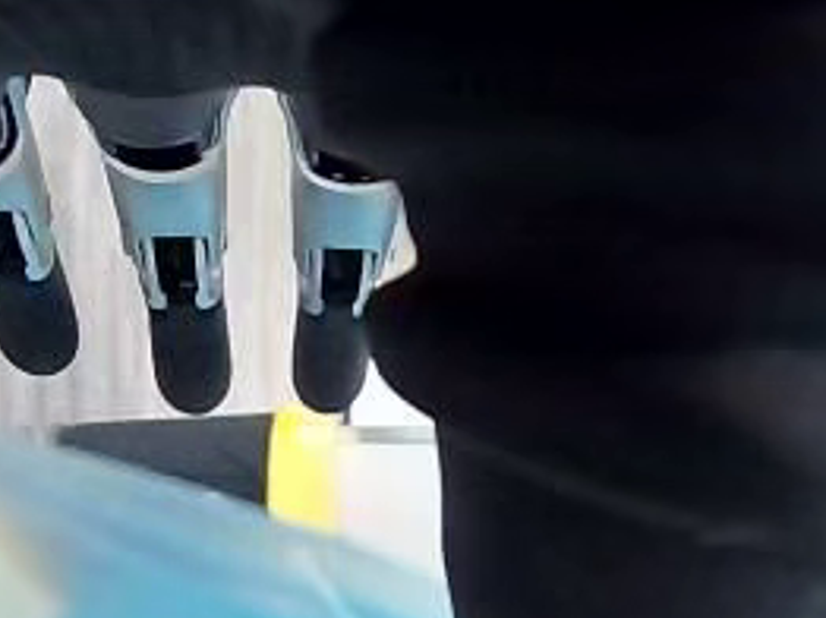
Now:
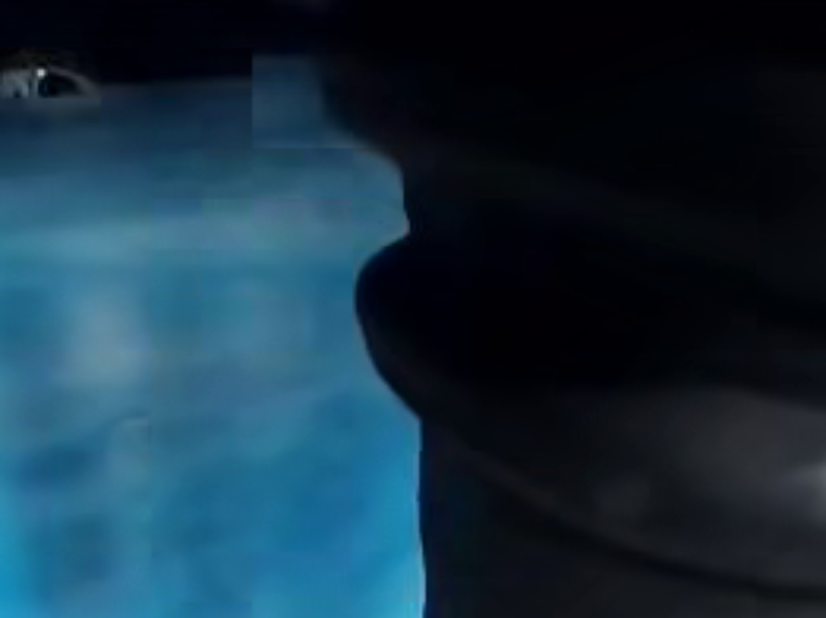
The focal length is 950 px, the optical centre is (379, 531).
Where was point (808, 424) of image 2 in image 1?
on the gripper
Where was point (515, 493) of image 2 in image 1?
on the gripper
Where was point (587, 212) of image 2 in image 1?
on the gripper
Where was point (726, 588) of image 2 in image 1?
on the gripper
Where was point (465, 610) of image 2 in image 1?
on the gripper
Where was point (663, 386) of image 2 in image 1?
on the gripper
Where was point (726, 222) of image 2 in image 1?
on the gripper
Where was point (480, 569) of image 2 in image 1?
on the gripper
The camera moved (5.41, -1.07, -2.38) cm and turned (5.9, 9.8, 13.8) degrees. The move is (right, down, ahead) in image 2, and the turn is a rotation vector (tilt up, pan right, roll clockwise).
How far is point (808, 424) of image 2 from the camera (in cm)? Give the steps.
Same point in image 1: it moves with the camera, so can't triangulate
Depth by eye: about 7.2 cm
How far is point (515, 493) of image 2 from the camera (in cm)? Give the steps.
Same point in image 1: it moves with the camera, so can't triangulate
Depth by eye: about 8.0 cm
